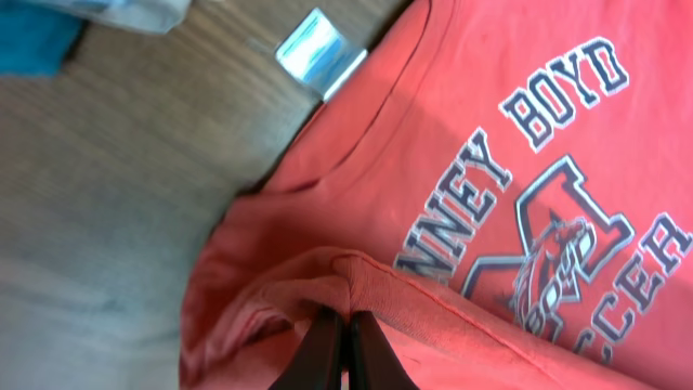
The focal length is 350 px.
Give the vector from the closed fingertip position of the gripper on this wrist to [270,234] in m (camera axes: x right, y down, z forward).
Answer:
(-0.042, -0.012, 0.098)

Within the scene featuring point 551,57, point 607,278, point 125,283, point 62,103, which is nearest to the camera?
point 62,103

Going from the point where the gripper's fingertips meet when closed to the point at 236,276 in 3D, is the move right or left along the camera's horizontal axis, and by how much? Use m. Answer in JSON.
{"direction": "left", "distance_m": 0.058}

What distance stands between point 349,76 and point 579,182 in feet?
0.616

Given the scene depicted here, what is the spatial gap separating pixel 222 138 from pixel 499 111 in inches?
6.63

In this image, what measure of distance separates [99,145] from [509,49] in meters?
0.235

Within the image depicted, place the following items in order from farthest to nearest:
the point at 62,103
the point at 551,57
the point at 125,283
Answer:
the point at 551,57, the point at 125,283, the point at 62,103

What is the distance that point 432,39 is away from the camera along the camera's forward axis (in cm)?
19.8

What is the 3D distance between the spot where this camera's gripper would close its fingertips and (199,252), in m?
0.127

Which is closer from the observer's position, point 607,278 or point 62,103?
point 62,103

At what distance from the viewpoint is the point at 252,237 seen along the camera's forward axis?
7.53 inches

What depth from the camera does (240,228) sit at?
19.0 centimetres

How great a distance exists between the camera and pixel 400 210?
0.215 m

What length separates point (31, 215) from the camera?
168 mm

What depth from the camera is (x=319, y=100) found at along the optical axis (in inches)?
7.59

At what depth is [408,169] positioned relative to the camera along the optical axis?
0.212 m

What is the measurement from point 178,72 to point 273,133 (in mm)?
54

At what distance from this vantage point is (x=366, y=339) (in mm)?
71

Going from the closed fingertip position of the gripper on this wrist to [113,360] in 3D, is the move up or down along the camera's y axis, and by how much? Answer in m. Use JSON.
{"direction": "down", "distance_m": 0.058}

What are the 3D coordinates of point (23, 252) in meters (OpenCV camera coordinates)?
(-0.159, 0.028, 0.171)

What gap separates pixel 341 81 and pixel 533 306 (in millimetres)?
220

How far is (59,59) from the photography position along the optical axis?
149mm

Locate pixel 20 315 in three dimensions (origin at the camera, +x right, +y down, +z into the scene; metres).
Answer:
(-0.166, 0.061, 0.176)

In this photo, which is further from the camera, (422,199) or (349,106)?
(422,199)

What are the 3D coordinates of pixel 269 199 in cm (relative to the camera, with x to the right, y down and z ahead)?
(-4.3, 0.2, 19.2)

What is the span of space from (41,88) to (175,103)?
56mm
